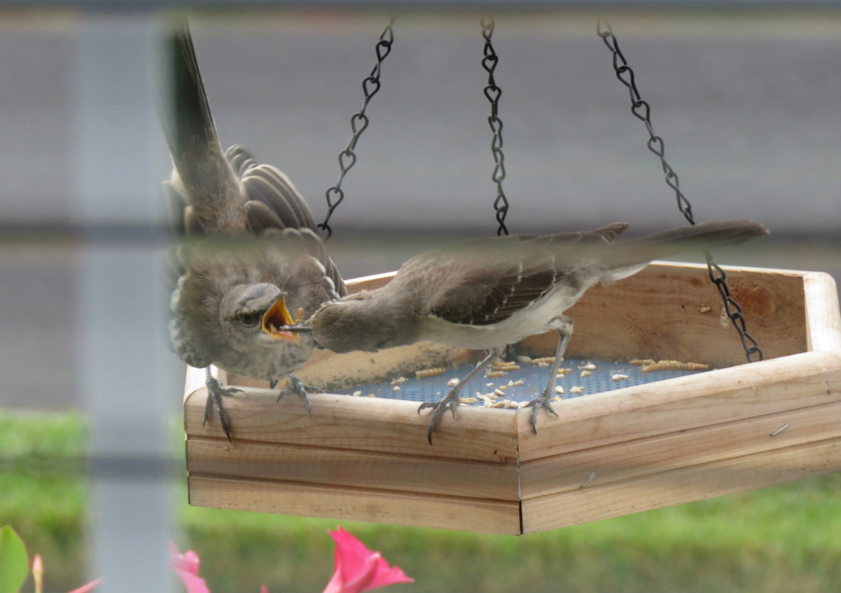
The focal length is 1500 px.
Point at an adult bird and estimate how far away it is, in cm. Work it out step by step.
Position in the image: (502, 294)
Edges: (283, 328), (765, 227)
Apparent size = sqrt((765 - 283)^2 + (328 - 227)^2) = 492 px
Actual size: about 24.0 cm
Depth = focal length * actual size / apparent size = 1500 * 24.0 / 492 = 73.2 cm
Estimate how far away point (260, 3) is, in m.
0.401
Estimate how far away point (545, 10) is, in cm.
39.7
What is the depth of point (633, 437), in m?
0.644
